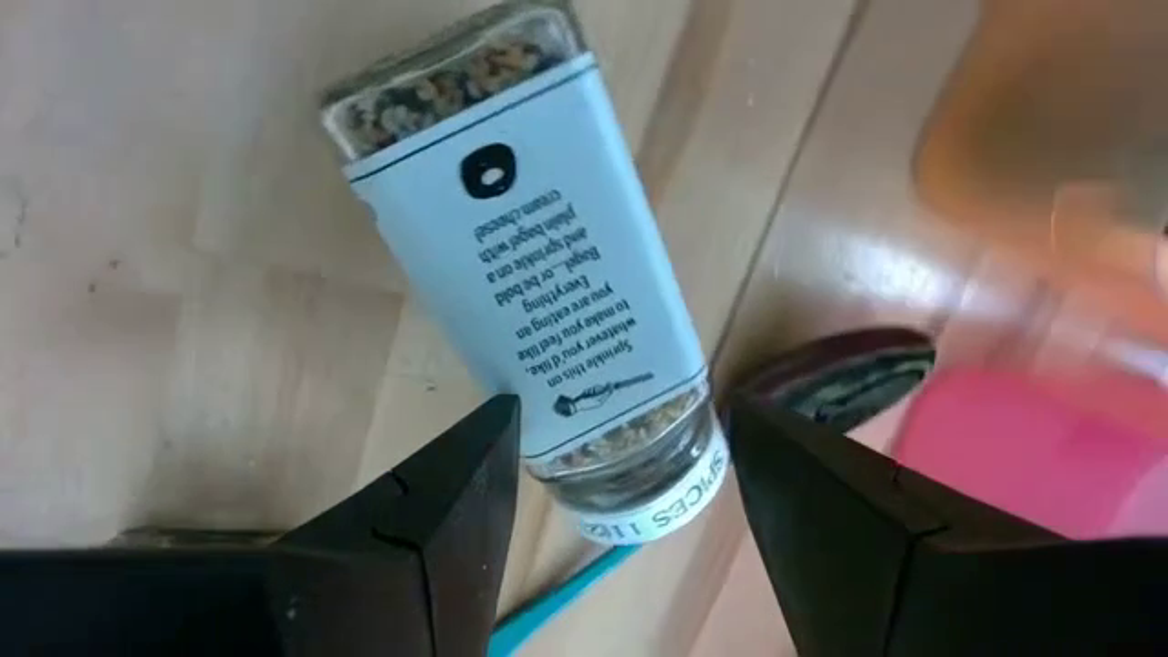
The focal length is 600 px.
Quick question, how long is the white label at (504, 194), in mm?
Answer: 61
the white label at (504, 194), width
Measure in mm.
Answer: 41
